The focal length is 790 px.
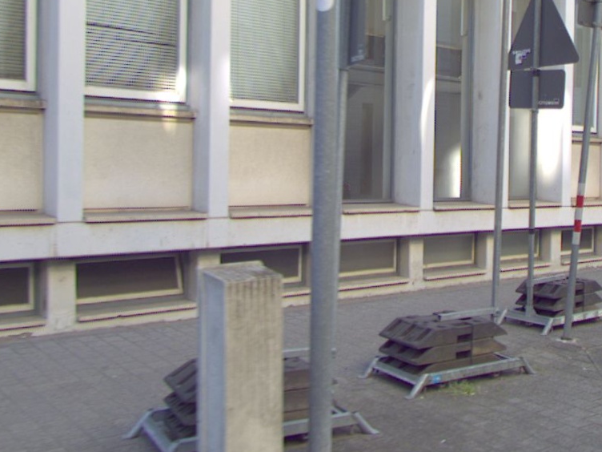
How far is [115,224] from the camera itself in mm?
6564

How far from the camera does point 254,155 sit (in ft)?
24.8

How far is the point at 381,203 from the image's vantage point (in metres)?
8.27

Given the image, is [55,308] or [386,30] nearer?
[55,308]

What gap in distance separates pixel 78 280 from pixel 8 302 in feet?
1.91

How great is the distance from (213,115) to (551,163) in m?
5.18

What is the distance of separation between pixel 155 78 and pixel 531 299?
3.80 m

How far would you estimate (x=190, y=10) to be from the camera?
7126 mm

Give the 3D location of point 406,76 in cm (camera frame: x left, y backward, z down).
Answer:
(-117, -866, -159)

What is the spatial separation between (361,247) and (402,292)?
0.64 m

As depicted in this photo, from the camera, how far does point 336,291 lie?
811cm

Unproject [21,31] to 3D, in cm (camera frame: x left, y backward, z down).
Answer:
(215, -634, -146)

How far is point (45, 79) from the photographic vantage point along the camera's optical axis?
637 centimetres

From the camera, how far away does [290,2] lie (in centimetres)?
775

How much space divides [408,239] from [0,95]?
175 inches

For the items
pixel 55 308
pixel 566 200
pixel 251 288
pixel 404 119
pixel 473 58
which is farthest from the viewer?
pixel 566 200

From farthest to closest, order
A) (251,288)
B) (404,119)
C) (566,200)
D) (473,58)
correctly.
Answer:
1. (566,200)
2. (473,58)
3. (404,119)
4. (251,288)

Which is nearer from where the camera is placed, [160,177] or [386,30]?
[160,177]

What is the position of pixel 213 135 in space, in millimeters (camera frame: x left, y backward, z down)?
(752, -6997, -760)

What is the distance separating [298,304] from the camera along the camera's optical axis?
7.74m

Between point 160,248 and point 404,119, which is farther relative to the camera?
point 404,119

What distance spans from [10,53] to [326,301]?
11.6 ft

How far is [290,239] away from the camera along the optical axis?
7.67 m
